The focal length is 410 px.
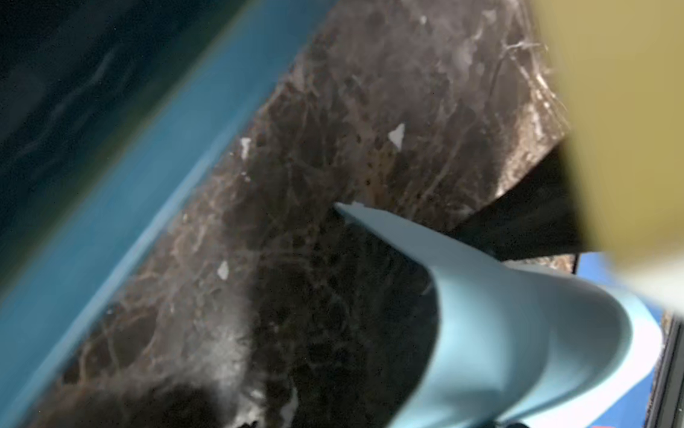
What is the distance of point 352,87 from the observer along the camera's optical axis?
11.9cm

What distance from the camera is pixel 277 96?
0.353ft

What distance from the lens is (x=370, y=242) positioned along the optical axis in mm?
124

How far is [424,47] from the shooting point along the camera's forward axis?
13.2 centimetres

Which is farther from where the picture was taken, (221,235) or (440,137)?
(440,137)

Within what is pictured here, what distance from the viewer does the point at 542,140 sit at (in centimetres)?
16.9

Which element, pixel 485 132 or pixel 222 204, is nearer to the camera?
pixel 222 204

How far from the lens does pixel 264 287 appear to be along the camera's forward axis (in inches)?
4.26

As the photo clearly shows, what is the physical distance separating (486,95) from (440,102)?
0.080 feet

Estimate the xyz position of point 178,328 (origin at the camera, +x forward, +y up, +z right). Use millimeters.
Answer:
(98, -25, -38)

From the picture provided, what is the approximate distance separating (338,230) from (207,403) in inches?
2.08

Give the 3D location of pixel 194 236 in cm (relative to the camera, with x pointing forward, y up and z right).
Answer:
(9.9, -0.5, -3.4)

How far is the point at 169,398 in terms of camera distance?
0.098 m

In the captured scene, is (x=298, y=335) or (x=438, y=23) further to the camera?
(x=438, y=23)

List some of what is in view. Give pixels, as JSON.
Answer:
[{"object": "light blue envelope", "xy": [506, 332]}, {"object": "storage box", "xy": [156, 161]}]

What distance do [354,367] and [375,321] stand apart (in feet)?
0.047

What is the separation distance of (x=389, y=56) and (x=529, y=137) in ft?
0.251

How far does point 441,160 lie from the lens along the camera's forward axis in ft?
0.455
